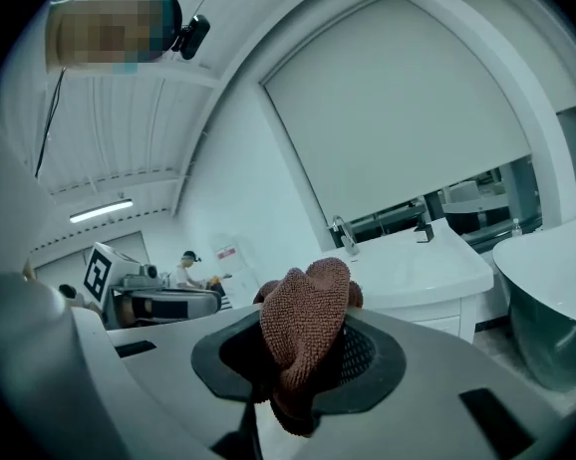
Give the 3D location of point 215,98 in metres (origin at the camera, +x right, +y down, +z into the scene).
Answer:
(-0.820, -1.460, 1.272)

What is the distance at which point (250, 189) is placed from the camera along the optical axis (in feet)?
4.58

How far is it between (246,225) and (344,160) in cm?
111.7

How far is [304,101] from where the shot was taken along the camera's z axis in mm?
1001

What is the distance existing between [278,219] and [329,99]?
1.03 meters

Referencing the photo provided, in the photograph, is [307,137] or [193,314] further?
[307,137]

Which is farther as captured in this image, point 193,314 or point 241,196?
point 241,196

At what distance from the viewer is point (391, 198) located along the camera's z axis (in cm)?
81.1

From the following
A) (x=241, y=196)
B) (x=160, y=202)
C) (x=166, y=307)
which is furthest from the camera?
(x=160, y=202)

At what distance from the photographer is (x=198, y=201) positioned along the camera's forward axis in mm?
2323

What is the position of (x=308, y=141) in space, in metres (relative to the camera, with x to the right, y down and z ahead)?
(0.157, -0.701, 1.089)

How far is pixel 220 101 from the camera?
4.680 ft

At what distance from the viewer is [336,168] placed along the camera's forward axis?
1.00 m

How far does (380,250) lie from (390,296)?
425 millimetres

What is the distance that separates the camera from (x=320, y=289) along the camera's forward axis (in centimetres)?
7.1

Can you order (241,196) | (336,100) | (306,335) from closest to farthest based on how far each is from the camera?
1. (306,335)
2. (336,100)
3. (241,196)

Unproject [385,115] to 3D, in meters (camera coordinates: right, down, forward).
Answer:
(0.588, -0.706, 0.688)

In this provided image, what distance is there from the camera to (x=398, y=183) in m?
0.76

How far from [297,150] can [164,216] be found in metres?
4.11

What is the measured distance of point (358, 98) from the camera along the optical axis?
29.49 inches

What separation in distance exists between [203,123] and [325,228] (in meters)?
1.96

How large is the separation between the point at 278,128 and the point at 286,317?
4.682ft

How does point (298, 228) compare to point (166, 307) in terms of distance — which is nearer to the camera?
point (166, 307)
